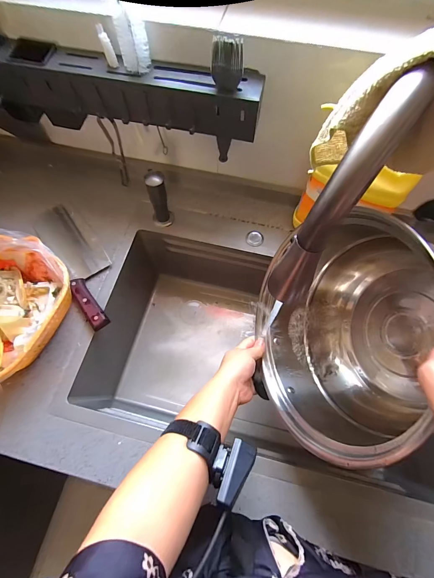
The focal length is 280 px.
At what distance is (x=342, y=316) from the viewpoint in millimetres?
506

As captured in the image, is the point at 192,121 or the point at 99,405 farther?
the point at 99,405

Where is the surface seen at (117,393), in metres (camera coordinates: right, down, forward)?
(-0.233, 0.245, 0.650)

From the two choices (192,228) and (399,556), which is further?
(192,228)

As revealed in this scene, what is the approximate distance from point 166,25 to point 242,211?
0.329m

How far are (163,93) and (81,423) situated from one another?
53.2 cm

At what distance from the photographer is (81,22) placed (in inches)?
16.58

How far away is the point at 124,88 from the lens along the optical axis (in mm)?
425

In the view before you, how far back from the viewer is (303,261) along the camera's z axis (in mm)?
273

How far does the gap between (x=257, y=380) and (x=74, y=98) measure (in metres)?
0.555

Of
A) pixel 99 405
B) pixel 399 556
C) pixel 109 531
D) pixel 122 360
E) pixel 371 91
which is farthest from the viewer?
pixel 122 360

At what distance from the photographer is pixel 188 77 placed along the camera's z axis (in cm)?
42.2

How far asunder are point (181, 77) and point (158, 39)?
0.052m

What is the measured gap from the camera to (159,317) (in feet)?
2.383

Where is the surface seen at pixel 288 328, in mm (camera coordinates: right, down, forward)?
(127, 70, 492)

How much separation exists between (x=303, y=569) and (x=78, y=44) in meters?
0.780

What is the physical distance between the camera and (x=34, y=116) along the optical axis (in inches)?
22.29

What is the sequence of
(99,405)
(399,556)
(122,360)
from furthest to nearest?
1. (122,360)
2. (99,405)
3. (399,556)

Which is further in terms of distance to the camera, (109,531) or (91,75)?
(91,75)

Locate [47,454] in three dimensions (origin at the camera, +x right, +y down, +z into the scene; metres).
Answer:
(-0.262, 0.257, 0.430)

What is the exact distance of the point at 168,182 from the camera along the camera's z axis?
63.1cm

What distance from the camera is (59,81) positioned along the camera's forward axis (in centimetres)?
44.3

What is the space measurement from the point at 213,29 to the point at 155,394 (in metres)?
0.685
